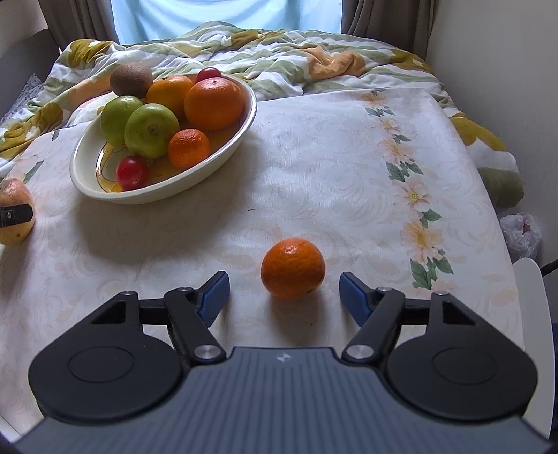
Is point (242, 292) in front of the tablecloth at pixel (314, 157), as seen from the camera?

Yes

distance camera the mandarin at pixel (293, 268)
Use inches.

5.4 inches

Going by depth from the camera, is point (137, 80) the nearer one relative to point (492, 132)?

Yes

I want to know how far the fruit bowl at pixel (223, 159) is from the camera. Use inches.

7.8 inches

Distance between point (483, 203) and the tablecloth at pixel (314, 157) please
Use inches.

6.5 inches

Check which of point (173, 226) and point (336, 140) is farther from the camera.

Point (336, 140)

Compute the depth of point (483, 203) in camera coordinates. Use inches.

7.2 inches

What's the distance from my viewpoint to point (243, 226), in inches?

7.4 inches

